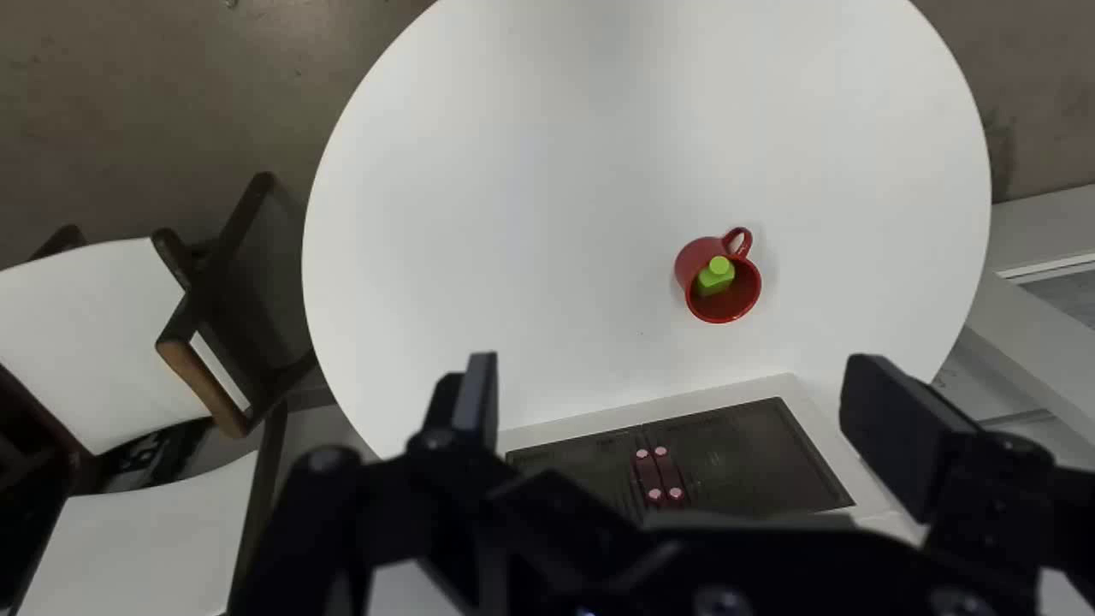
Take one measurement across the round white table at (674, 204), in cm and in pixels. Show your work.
Physical span ~ 86.2 cm
Edge pixels: (304, 238), (988, 176)
Span in the image = sqrt((988 - 304)**2 + (238 - 176)**2) = 687 px
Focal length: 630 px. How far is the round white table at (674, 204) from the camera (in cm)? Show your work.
Distance = focal length * physical span / span in the image = 630 * 86.2 / 687 = 79.0 cm
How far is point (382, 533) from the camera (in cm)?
11.1
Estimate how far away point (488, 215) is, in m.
0.781
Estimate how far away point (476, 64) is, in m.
0.705
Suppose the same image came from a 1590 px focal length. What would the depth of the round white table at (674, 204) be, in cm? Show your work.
Distance = focal length * physical span / span in the image = 1590 * 86.2 / 687 = 199.5 cm
